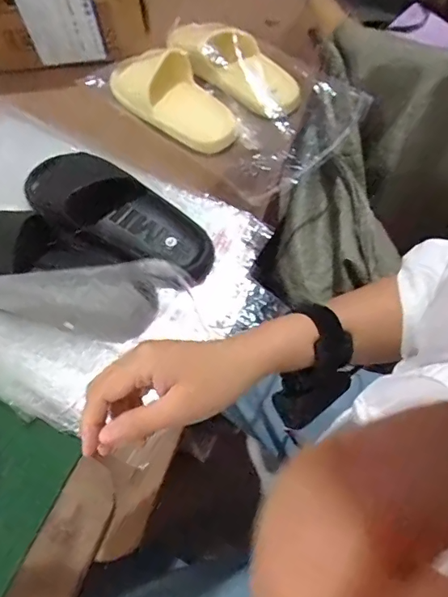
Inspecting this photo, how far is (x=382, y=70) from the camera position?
2.125 feet

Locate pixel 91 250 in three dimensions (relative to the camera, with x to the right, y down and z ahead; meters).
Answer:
(-0.161, -0.058, 0.569)

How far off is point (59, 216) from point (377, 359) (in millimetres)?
394

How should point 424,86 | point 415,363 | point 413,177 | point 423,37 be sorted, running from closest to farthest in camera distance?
point 415,363 < point 424,86 < point 413,177 < point 423,37

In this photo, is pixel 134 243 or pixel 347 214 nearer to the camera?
pixel 134 243

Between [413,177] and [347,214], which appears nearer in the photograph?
[347,214]

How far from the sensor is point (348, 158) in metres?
0.720

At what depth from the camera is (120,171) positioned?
599 millimetres

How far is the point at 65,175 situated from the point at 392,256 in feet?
1.525

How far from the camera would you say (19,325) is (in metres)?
0.534

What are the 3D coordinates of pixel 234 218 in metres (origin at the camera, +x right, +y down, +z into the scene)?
(0.014, -0.102, 0.597)

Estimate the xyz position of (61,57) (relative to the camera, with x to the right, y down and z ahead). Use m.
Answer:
(-0.256, -0.377, 0.734)

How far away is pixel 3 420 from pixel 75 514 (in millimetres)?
123

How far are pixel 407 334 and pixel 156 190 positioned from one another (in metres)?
0.365

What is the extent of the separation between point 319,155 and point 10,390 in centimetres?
51.0

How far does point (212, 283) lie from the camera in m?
0.558

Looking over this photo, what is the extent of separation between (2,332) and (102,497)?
0.709 feet

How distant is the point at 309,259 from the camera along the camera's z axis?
72.0 cm

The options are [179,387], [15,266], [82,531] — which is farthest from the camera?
[15,266]

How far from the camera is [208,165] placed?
0.665 metres

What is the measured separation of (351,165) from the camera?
72.5 centimetres

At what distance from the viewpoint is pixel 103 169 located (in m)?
0.593
